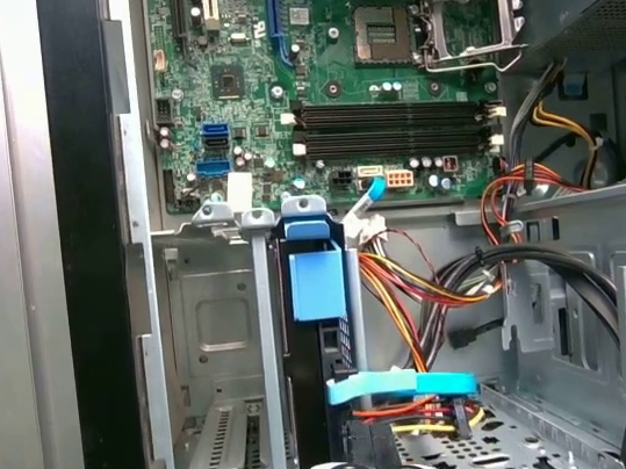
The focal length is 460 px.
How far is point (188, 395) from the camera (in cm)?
31.7
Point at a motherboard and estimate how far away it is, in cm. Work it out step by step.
Position in the image: (294, 88)
Endpoints: (155, 96), (496, 84)
Size in the image = sqrt((496 - 155)^2 + (96 - 84)^2) = 341 px
Real size: about 24.1 cm
Distance from the camera = focal length * real size / size in the image = 460 * 24.1 / 341 = 32.5 cm
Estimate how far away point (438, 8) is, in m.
0.324
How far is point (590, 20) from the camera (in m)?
0.273
